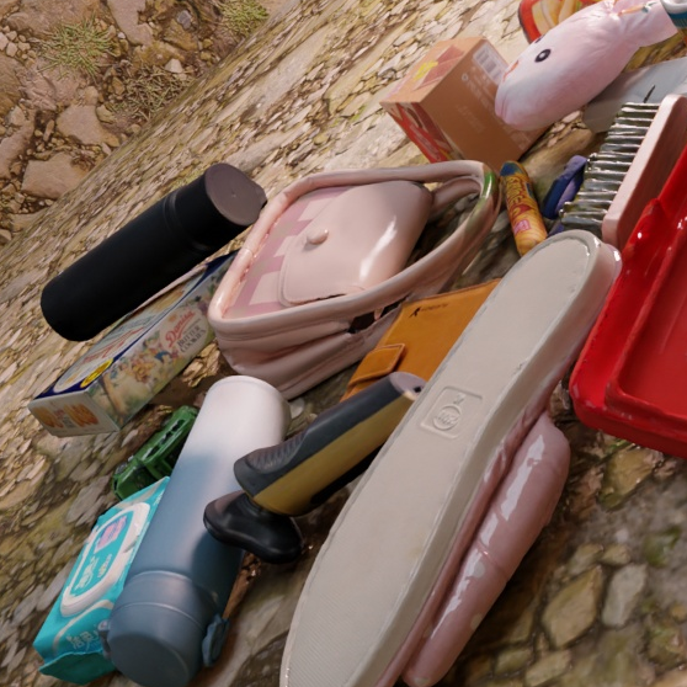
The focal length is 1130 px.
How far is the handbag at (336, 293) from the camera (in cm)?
85.4
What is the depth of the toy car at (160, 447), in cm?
87.4
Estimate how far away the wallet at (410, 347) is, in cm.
70.3
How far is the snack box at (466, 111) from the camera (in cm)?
91.5
